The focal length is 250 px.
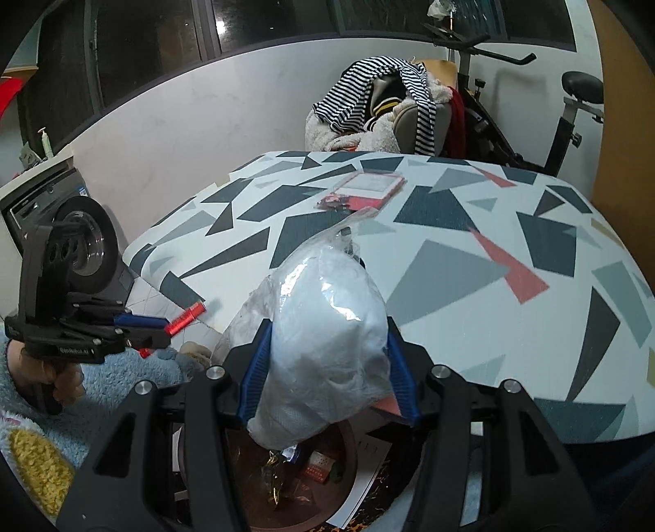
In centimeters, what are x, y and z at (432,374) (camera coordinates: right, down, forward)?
(3.5, 3.7, 7.3)

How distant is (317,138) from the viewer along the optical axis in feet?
3.29

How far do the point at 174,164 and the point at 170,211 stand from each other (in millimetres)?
260

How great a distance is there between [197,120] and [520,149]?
1.63 metres

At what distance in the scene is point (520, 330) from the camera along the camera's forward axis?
0.17 metres

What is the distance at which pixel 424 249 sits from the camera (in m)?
0.27

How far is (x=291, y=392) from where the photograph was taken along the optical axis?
0.10 meters

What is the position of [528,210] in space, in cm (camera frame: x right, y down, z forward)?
(32.3, -8.4, 30.5)

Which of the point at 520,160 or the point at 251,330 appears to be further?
the point at 520,160

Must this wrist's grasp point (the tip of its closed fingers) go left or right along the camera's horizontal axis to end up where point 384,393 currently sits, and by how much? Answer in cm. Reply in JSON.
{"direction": "right", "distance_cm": 2.8}

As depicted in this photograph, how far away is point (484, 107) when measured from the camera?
102.7 centimetres

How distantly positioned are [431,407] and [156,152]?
139.9 cm

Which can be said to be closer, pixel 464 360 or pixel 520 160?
pixel 464 360

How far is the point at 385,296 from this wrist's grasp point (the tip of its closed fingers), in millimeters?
114

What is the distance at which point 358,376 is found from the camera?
10.6 cm

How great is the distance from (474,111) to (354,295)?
1246 mm

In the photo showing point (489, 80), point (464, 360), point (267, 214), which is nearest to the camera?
point (464, 360)

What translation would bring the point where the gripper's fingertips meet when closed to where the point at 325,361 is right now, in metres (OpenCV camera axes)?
(-0.002, 0.005, -0.029)

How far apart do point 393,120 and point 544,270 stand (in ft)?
2.17

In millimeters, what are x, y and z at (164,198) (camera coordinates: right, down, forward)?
(-866, -339, 1108)

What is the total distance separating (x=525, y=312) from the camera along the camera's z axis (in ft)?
0.58

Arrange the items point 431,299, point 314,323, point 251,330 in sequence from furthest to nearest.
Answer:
point 431,299 → point 251,330 → point 314,323

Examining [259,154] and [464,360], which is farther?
[259,154]

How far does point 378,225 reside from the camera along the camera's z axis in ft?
1.09

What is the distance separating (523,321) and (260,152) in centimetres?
126.9

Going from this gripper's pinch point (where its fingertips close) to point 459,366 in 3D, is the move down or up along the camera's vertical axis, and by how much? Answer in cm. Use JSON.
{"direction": "down", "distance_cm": 4.2}

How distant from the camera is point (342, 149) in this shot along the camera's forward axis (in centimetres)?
91.5
